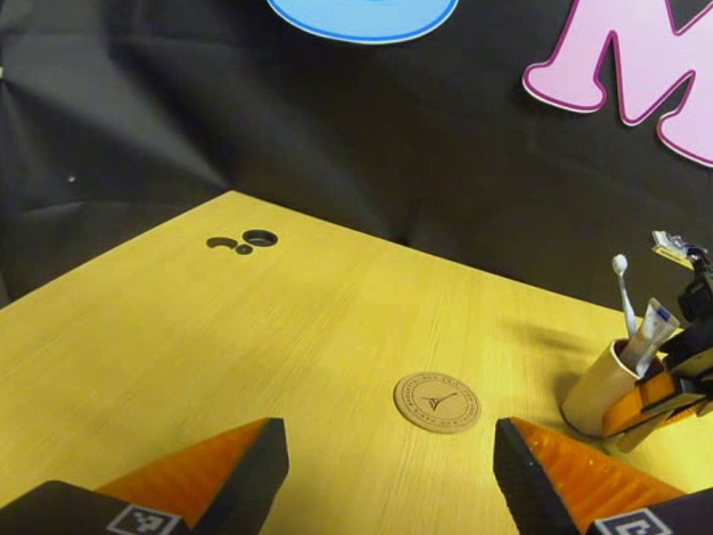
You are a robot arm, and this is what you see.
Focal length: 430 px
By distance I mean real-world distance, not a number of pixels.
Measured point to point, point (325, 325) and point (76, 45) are 0.65 m apart.
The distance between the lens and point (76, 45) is 0.50 m.
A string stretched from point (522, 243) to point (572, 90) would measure 0.29 m.
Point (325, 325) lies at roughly 0.48 m from the camera.
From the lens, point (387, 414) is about 0.38 m away.
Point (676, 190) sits 0.51 m from the camera.
